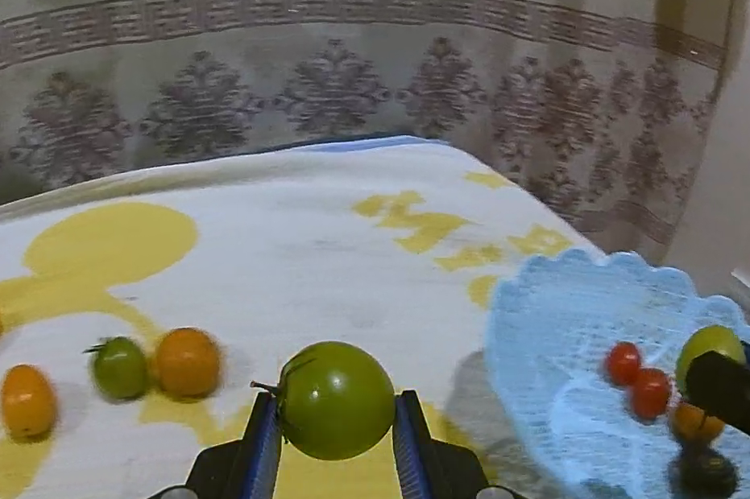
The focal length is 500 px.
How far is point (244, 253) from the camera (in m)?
0.38
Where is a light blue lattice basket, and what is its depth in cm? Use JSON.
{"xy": [558, 317], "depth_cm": 28.2}
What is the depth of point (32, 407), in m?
0.23
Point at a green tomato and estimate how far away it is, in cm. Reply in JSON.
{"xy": [334, 393], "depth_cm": 11.3}
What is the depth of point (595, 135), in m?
0.63
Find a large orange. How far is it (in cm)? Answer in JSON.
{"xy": [187, 357], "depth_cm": 25.7}
